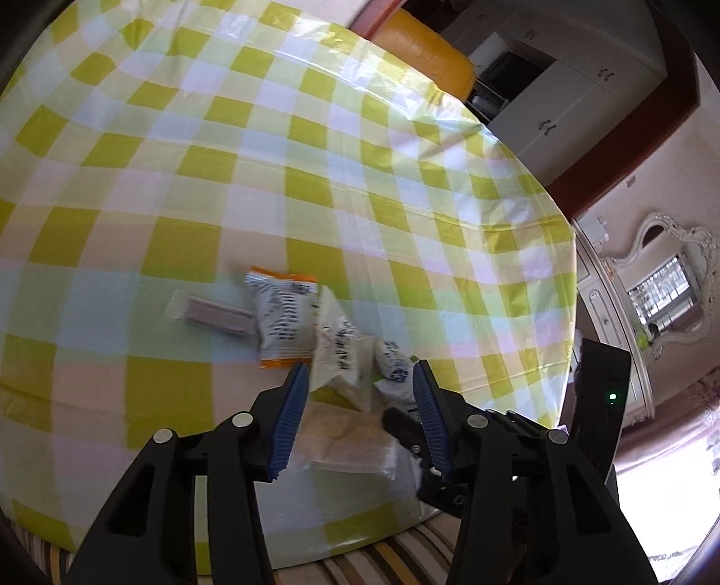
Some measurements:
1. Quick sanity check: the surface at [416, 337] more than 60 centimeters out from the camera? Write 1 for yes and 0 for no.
0
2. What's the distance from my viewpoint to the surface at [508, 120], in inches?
Estimated at 65.5 inches.
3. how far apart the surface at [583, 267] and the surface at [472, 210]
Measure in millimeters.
Close to 1192 millimeters.
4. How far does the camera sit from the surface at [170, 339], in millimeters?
Looks like 141 millimeters.
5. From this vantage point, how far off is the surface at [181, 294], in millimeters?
About 156 millimeters from the camera.
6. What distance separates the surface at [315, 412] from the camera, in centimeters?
It's about 15.6 centimeters away.
